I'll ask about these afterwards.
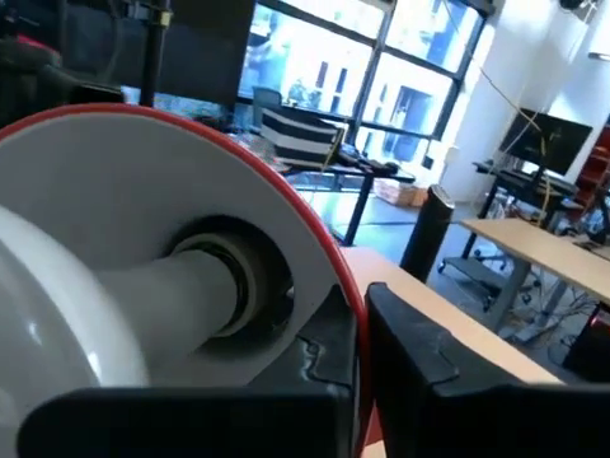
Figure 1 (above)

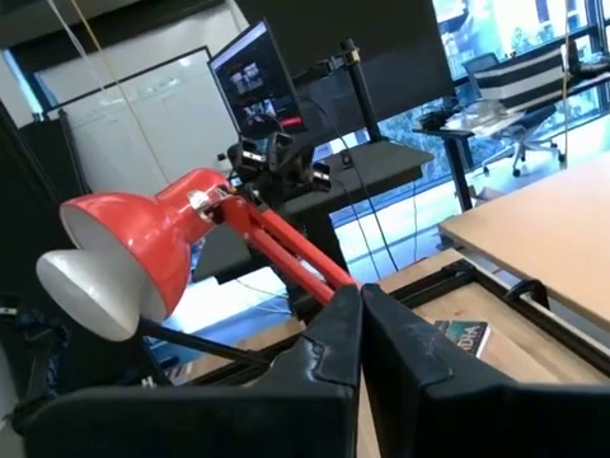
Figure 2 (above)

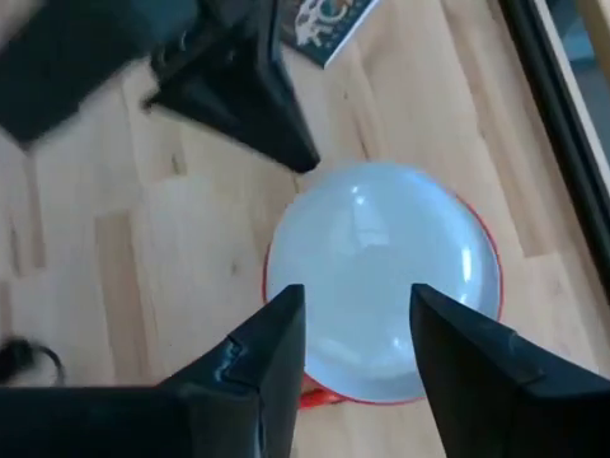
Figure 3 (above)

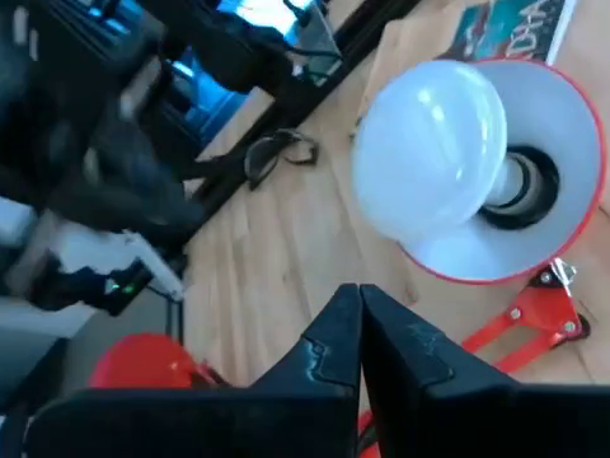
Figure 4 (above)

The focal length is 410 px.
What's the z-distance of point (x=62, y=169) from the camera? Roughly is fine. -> 231 millimeters
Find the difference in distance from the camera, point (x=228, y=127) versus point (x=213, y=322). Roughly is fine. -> 187 millimeters
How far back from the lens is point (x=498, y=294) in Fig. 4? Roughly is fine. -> 314 millimeters
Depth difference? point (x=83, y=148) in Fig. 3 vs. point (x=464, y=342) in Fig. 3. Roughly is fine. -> 301 millimeters
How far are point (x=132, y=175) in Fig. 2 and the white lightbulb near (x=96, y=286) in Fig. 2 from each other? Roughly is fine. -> 2760 millimeters
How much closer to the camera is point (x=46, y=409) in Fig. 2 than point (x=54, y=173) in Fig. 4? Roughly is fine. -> 194 millimeters
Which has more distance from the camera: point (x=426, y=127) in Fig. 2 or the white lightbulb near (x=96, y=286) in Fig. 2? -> point (x=426, y=127) in Fig. 2
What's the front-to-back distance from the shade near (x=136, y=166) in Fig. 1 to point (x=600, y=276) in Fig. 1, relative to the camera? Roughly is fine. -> 2289 millimeters
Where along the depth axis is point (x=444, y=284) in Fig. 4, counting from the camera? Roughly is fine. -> 351 millimeters
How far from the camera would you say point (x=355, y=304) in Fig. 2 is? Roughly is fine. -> 90 millimeters
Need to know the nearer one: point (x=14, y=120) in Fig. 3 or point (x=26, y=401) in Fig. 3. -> point (x=26, y=401) in Fig. 3
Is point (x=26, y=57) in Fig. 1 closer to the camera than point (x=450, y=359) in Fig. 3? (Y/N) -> N
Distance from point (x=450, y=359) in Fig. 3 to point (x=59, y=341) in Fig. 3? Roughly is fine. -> 354 millimeters
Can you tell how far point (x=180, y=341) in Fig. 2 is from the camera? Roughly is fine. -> 845 millimeters
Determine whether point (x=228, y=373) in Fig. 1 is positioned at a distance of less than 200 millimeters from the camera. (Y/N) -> Y
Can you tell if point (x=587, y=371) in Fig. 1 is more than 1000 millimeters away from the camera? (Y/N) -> Y
